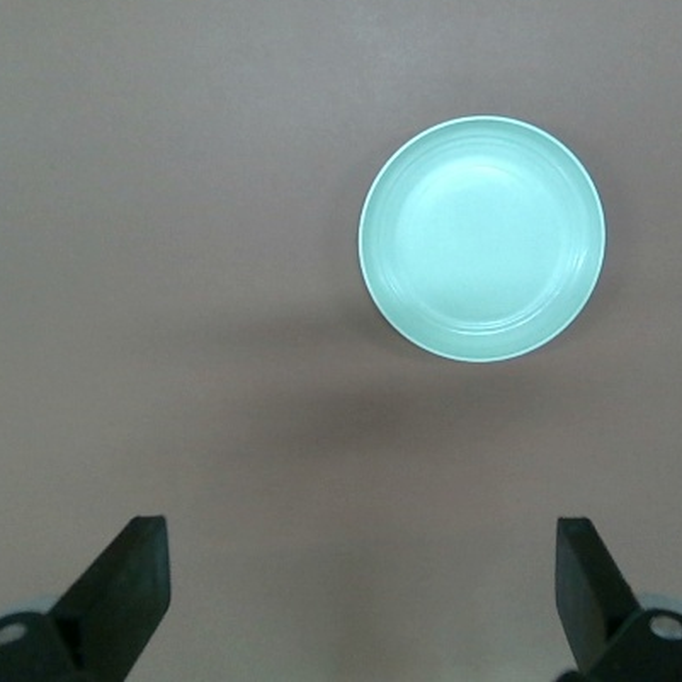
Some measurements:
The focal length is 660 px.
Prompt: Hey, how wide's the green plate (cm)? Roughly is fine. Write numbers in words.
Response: Twenty centimetres.

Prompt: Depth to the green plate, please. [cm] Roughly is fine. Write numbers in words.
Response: Fifty-five centimetres.

